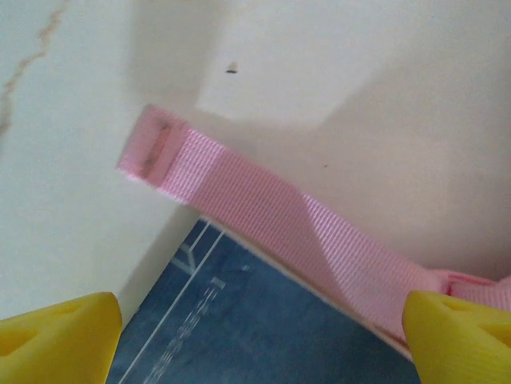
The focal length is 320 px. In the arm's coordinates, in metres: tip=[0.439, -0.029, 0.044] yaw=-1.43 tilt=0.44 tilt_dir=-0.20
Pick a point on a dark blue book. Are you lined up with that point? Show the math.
Dark blue book: pixel (255, 328)
Where the gripper would land: (255, 295)
Offset right in the picture ≈ -0.001 m
Offset up in the picture ≈ -0.011 m
Picture right, in the arm's axes = (cos(yaw), sin(yaw)) = (cos(-1.43), sin(-1.43)) = (0.140, -0.990)
Picture up, in the arm's axes = (-sin(yaw), cos(yaw)) = (0.990, 0.140)
Move = offset right × picture right + offset up × picture up = -0.001 × (0.140, -0.990) + (-0.011) × (0.990, 0.140) = (-0.011, -0.001) m
Target = tip + move = (0.439, -0.029) + (-0.011, -0.001) = (0.428, -0.030) m
Distance to move = √((-0.011)² + (-0.001)²) = 0.011 m
Lined up (within 0.02 m)? 0.011 < 0.02, so yes
